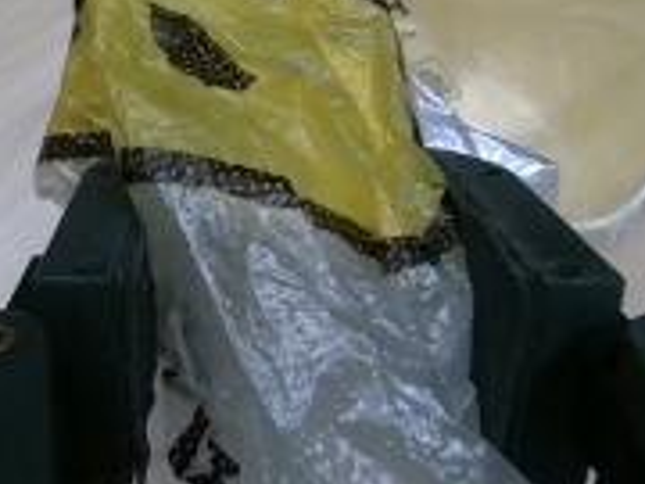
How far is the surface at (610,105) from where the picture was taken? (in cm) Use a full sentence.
The surface at (610,105) sits 33.6 centimetres from the camera.
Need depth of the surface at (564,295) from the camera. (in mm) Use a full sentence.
The depth of the surface at (564,295) is 80 millimetres.
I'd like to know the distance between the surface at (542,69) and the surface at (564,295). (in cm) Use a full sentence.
Taking depth into account, the surface at (542,69) and the surface at (564,295) are 29.6 centimetres apart.
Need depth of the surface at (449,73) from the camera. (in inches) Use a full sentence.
In this image, the depth of the surface at (449,73) is roughly 14.9 inches.
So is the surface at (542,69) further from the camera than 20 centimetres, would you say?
yep
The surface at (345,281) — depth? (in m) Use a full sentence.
From the lens, the surface at (345,281) is about 0.089 metres away.
